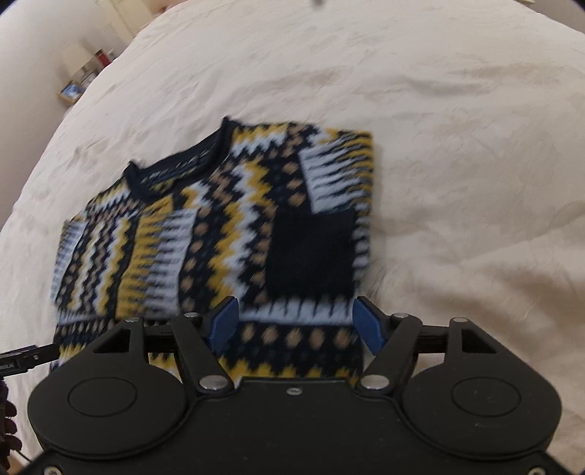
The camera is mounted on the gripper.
how far away is the spot at pixel (515, 118) from the camera in this shot
Use millimeters. Leave out the unit.
Answer:
165
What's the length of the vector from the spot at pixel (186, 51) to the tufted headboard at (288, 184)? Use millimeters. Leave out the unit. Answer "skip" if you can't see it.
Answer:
skip
Point to a cream bedspread, then give the depth in millimeters. Answer "skip" if you can't see it.
Answer:
(439, 146), 204mm
How much distance lies between the spot at pixel (98, 430) and the spot at pixel (461, 129), point to point? Use millimeters. Leave out the unit.
Answer:
283
